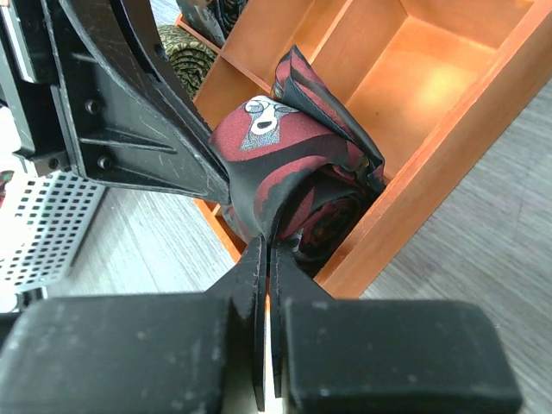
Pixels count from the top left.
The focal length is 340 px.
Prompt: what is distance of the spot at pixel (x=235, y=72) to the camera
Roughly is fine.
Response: 251 mm

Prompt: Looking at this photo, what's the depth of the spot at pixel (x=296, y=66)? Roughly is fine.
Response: 142 mm

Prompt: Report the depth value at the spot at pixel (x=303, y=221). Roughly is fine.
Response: 129 mm

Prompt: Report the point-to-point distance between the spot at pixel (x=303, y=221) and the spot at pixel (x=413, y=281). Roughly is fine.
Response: 84 mm

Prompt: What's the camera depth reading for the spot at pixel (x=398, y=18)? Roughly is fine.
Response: 196 mm

